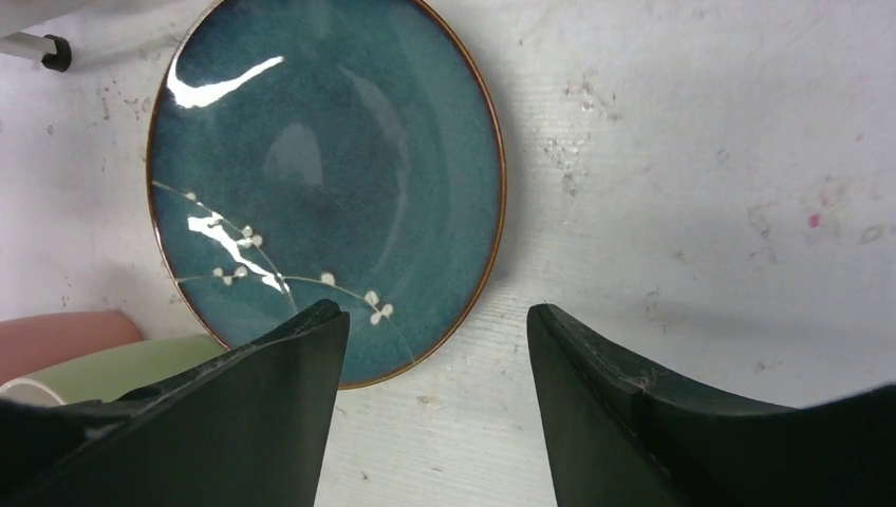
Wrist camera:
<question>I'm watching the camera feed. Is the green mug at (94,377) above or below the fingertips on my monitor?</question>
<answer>below</answer>
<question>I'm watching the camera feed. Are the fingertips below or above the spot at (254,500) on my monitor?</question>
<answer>above</answer>
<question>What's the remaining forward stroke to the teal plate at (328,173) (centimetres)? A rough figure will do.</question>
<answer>12</answer>
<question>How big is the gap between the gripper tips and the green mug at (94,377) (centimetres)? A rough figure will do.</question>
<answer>20</answer>
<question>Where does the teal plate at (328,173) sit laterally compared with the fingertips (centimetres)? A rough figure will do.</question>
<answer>left by 6</answer>
